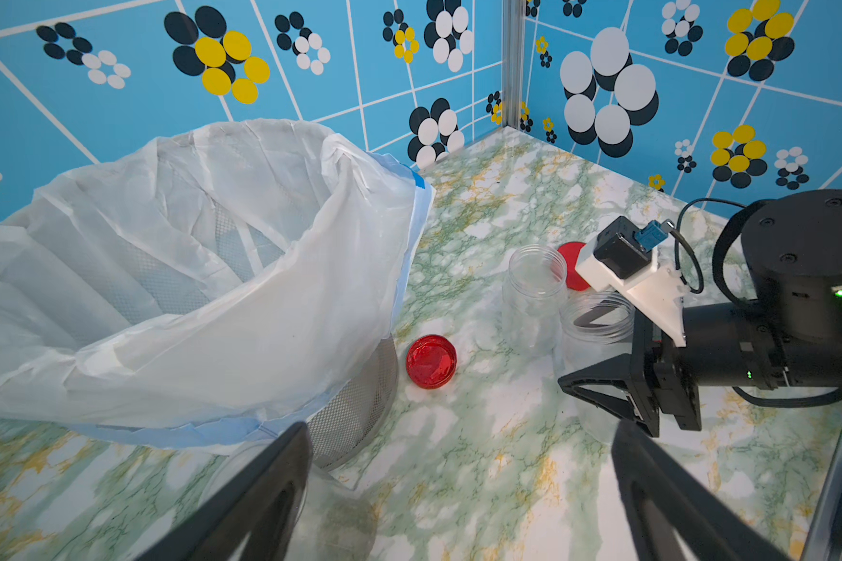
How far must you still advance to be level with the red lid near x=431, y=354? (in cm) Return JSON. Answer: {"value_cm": 26.0}
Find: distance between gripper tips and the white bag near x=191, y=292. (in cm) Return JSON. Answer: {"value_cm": 35.4}
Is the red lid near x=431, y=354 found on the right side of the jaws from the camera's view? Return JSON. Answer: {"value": false}
